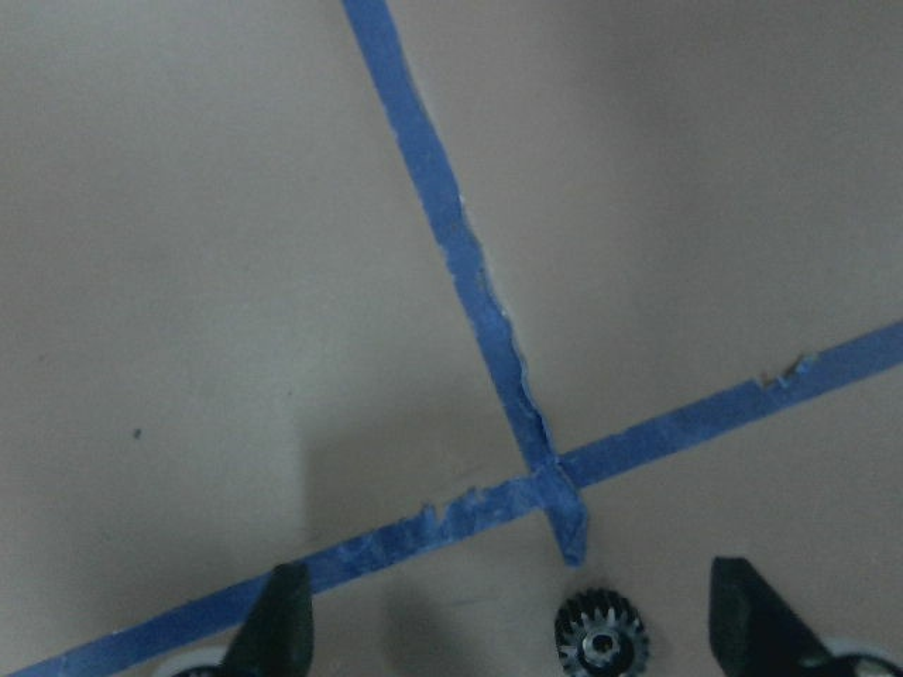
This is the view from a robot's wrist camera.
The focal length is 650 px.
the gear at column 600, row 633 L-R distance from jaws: Right by 2 centimetres
